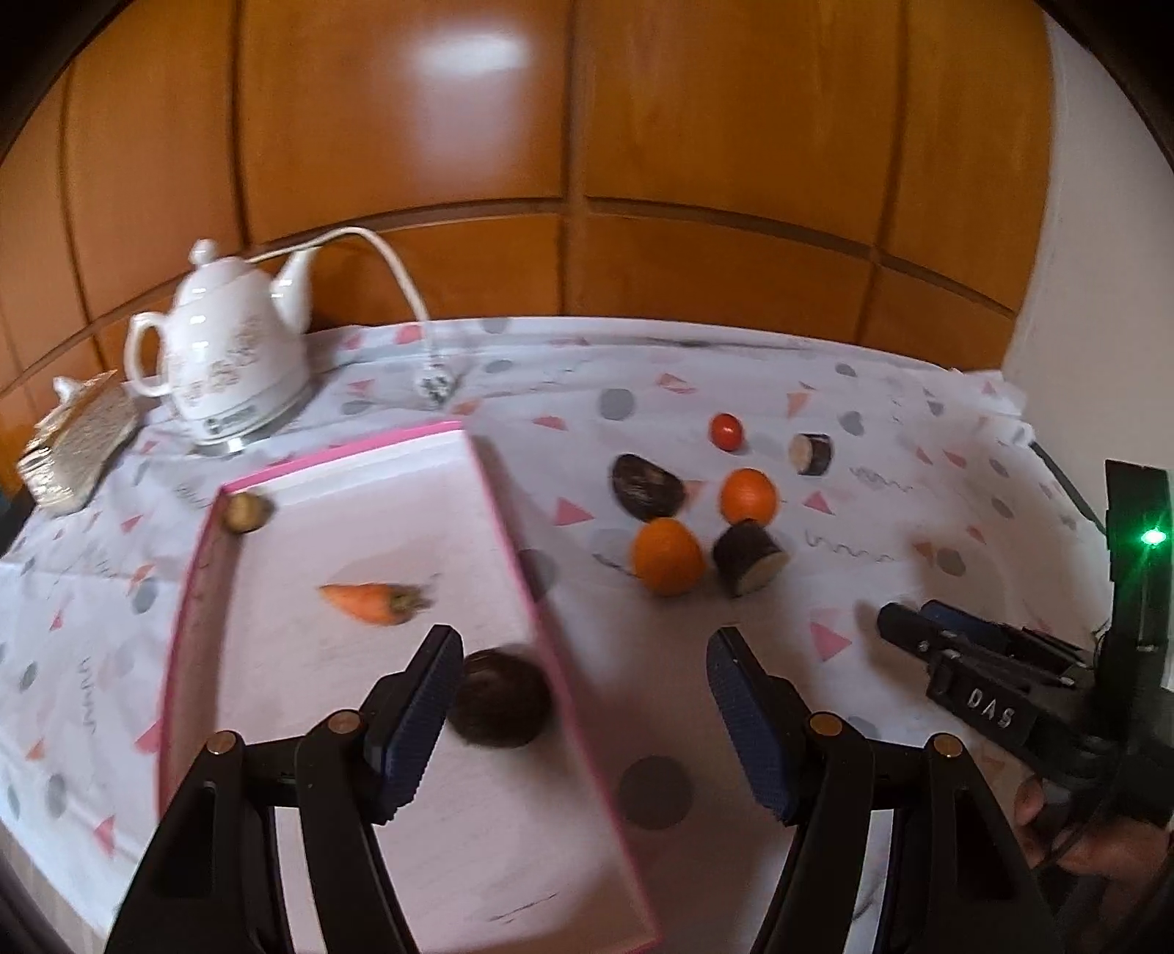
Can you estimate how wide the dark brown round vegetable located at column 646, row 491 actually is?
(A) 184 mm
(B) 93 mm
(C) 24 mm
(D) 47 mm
(D) 47 mm
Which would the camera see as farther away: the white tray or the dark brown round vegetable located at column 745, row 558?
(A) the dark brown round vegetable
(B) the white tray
(A) the dark brown round vegetable
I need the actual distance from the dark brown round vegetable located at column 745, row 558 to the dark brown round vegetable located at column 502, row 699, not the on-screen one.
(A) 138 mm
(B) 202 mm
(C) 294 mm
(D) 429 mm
(A) 138 mm
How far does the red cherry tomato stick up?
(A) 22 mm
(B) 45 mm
(A) 22 mm
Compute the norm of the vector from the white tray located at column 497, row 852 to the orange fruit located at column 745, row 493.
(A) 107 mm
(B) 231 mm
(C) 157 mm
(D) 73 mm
(B) 231 mm
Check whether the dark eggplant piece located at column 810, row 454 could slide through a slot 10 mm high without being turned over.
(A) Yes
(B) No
(B) No
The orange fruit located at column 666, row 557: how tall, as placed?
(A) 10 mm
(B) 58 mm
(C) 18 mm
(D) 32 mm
(D) 32 mm
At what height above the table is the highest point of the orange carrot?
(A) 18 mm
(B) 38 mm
(A) 18 mm
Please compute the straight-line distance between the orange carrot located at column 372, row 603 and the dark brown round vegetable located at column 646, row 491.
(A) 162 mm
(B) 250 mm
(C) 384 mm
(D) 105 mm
(A) 162 mm
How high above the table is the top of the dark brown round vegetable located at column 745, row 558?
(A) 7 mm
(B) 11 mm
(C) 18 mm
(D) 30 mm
(D) 30 mm
